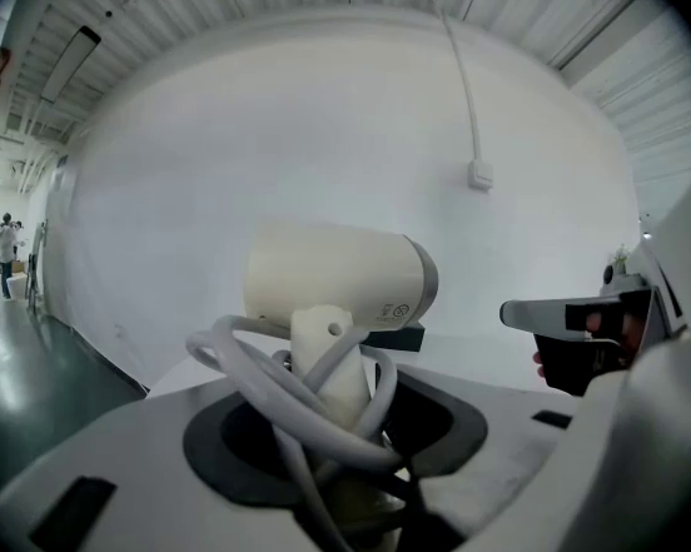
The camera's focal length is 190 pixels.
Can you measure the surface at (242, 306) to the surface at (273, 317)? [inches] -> about 24.4 inches
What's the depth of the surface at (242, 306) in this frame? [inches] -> about 24.1 inches
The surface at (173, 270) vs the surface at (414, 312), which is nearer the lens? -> the surface at (414, 312)
